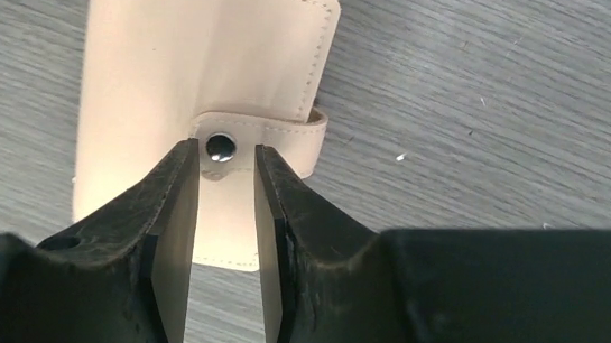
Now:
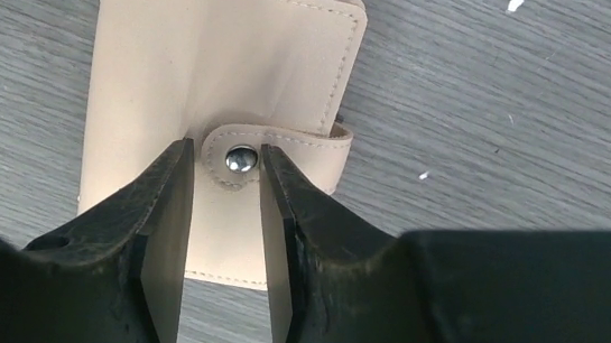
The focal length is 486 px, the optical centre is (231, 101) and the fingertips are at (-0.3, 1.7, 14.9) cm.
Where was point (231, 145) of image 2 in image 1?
[210, 132]
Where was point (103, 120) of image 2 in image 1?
[95, 107]
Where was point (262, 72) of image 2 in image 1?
[241, 61]
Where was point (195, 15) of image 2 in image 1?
[176, 2]
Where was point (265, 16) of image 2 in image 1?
[242, 6]
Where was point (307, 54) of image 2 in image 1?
[283, 43]
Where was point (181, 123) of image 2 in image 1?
[167, 111]
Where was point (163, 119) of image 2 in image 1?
[150, 106]
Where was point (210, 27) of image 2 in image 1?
[190, 14]
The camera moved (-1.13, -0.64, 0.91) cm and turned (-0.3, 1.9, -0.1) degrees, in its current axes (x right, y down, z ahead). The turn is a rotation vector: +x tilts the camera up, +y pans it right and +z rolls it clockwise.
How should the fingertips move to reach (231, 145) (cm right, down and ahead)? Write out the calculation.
In image 1: (210, 132)
Lens distortion: small
Corrected for the turn = (210, 132) rotated by (0.3, -1.9, 0.1) degrees = (194, 129)
Shift in x = 194 - 231 = -37 px
Pixels from centre = 194 - 231 = -37 px
Depth = (focal length * move right - pixels from centre * move ahead) / shift = (486 * (-1.13) - (-37) * 0.91) / (-37) = (-549.18 - (-33.67)) / (-37) = -515.51 / (-37) = 13.9 cm
Right of the camera = (x - centre x) * depth / focal length = (231 - 231) * 13.9 / 486 = 0.0 cm
Down from the camera = (y - centre y) * depth / focal length = (145 - 101) * 13.9 / 486 = 1.3 cm
Offset = (right, down, depth) - fingertips = (0.0, 1.3, 13.9) - (-0.3, 1.7, 14.9) = (0.3, -0.4, -1.0) cm
Is that point where the fingertips would close? maybe
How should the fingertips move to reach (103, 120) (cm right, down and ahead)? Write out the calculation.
In image 1: (95, 107)
Lens distortion: small
Corrected for the turn = (95, 107) rotated by (0.3, -1.9, 0.1) degrees = (77, 104)
Shift in x = 77 - 103 = -26 px
Pixels from centre = 77 - 231 = -154 px
Depth = (focal length * move right - pixels from centre * move ahead) / shift = (486 * (-1.13) - (-154) * 0.91) / (-26) = (-549.18 - (-140.14)) / (-26) = -409.04 / (-26) = 15.7 cm
Right of the camera = (x - centre x) * depth / focal length = (103 - 231) * 15.7 / 486 = -4.1 cm
Down from the camera = (y - centre y) * depth / focal length = (120 - 101) * 15.7 / 486 = 0.6 cm
Offset = (right, down, depth) - fingertips = (-4.1, 0.6, 15.7) - (-0.3, 1.7, 14.9) = (-3.8, -1.1, 0.8) cm
Is that point where the fingertips would close? maybe
